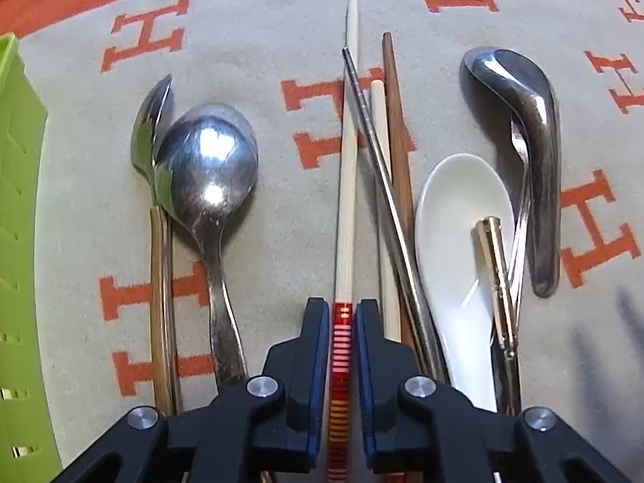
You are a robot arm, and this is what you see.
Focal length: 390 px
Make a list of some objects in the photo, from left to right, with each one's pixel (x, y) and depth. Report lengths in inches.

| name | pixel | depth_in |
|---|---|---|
| silver metal spoon | [147, 128] | 5.7 |
| silver metal chopstick | [432, 356] | 4.6 |
| white ceramic spoon | [462, 190] | 5.4 |
| silver metal spoon | [528, 92] | 5.6 |

